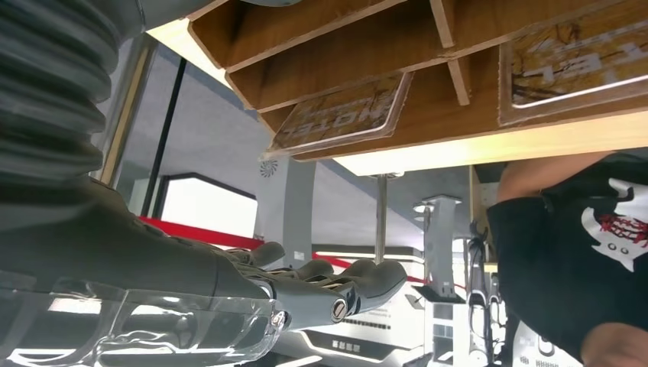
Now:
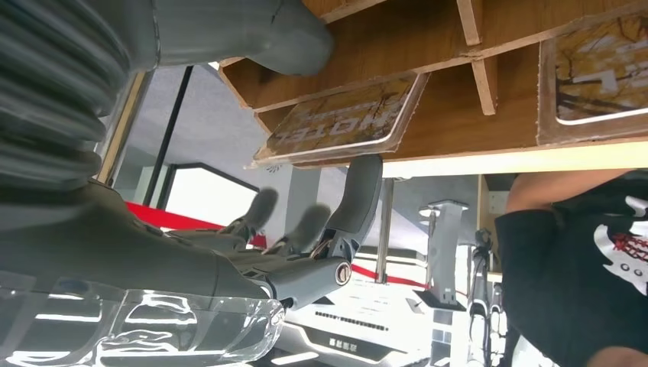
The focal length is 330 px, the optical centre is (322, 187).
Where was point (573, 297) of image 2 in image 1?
[566, 279]
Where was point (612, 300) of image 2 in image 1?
[602, 278]
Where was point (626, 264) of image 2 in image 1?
[613, 243]
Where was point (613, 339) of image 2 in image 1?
[605, 315]
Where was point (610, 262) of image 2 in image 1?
[598, 243]
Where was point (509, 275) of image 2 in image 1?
[504, 261]
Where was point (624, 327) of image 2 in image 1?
[615, 303]
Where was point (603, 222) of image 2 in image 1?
[589, 205]
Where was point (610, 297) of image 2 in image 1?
[600, 275]
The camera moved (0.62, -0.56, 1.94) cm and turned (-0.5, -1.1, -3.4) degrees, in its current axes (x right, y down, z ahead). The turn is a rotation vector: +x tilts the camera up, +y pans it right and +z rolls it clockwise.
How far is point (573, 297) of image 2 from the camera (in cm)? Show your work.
In image 1: (566, 279)
Lens distortion: small
Without the rotation = (566, 279) rotated by (0.5, 1.1, 3.4) degrees = (569, 292)
Parallax in y = 292 - 297 = -5 px, too small to triangulate
Estimated depth: about 65.7 cm
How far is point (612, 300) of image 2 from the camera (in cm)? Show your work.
In image 1: (602, 278)
Lens distortion: small
Without the rotation = (602, 278) rotated by (0.5, 1.1, 3.4) degrees = (606, 293)
Parallax in y = 293 - 300 = -7 px, too small to triangulate
Estimated depth: about 62.1 cm
